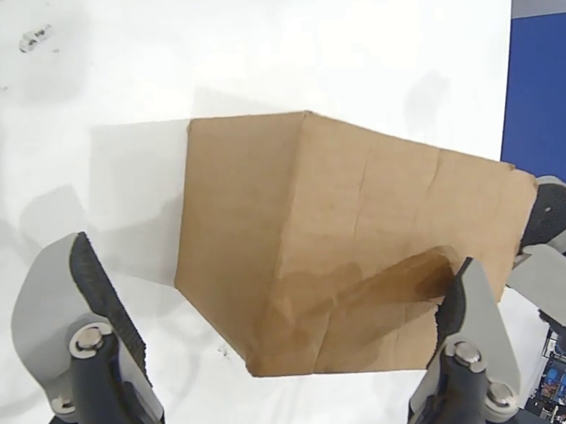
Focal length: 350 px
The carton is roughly 0.081 meters across.
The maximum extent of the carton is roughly 0.144 meters.
